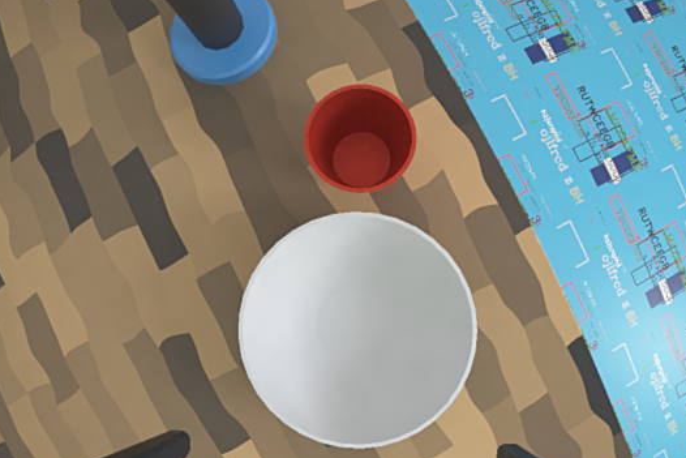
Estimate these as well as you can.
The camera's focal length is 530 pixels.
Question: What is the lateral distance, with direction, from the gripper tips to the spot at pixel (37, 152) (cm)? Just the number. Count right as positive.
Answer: -30.4

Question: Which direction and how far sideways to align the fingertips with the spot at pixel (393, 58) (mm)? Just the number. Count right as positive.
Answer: 22

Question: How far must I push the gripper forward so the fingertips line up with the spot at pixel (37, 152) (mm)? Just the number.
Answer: 272

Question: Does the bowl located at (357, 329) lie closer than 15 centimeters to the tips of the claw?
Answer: no

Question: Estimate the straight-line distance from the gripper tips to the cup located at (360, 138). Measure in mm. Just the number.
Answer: 308

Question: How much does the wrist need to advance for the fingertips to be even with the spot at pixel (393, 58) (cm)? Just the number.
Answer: 28.3

